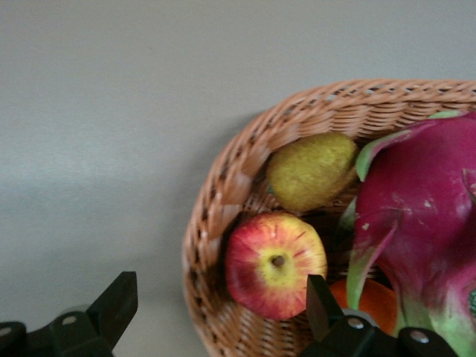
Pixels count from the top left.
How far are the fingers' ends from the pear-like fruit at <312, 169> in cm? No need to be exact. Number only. 9
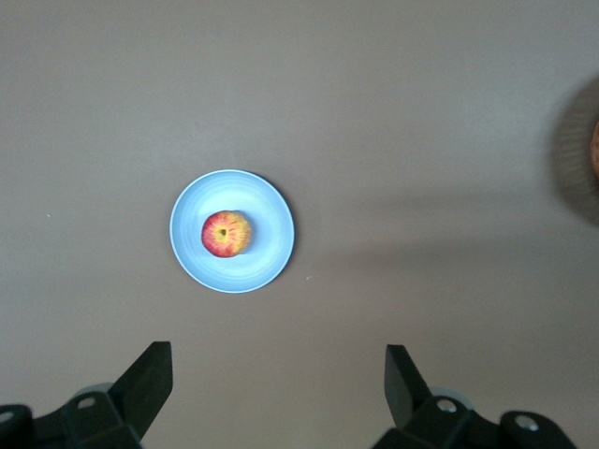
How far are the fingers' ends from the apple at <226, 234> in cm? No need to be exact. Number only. 39
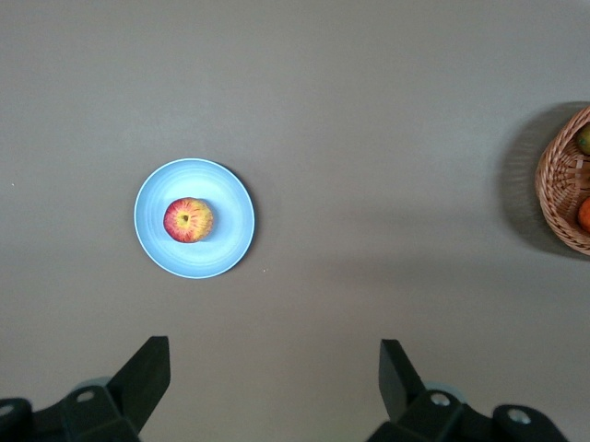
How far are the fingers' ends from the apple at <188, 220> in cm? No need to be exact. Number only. 42
